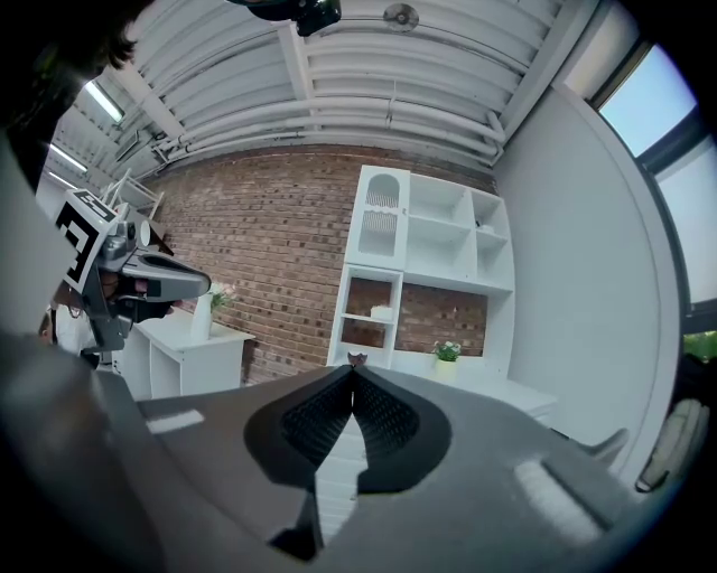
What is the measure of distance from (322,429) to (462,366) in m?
1.16

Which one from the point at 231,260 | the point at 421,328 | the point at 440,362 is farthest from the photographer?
the point at 231,260

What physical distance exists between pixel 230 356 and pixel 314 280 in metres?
0.71

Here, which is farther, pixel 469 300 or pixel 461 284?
pixel 469 300

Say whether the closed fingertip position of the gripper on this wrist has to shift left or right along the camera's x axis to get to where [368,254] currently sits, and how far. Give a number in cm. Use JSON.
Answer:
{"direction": "right", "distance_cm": 6.7}

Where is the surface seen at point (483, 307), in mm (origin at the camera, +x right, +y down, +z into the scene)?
(940, 178, 1068)

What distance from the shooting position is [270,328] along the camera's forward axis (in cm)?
107.8

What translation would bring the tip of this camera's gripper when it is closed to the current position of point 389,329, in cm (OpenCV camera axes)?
(18.2, 19.0, 74.7)

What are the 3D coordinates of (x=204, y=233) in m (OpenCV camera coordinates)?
(-1.398, -0.461, 1.226)

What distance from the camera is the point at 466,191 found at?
0.90 m

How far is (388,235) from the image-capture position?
83.7 centimetres

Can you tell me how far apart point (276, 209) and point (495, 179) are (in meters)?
2.07

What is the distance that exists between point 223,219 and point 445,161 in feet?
6.97

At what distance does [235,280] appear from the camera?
1143 millimetres

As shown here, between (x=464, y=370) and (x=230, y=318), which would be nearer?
(x=464, y=370)

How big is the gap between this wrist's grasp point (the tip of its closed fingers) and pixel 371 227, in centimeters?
81.9

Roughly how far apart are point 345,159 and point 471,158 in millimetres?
1185

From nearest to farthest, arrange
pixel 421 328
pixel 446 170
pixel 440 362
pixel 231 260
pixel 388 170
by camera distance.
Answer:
pixel 440 362
pixel 388 170
pixel 421 328
pixel 231 260
pixel 446 170

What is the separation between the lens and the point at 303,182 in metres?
1.27

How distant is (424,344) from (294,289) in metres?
0.95

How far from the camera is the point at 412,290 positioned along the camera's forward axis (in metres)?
1.10

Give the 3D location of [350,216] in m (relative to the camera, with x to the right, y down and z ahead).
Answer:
(-0.041, -0.494, 1.206)

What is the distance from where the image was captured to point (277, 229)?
1.20 meters

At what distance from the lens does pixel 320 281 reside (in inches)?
44.39

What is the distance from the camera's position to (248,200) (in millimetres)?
1264

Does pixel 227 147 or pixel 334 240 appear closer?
pixel 334 240

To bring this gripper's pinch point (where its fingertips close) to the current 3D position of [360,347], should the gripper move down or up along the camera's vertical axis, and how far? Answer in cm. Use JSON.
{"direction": "down", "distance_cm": 33.1}
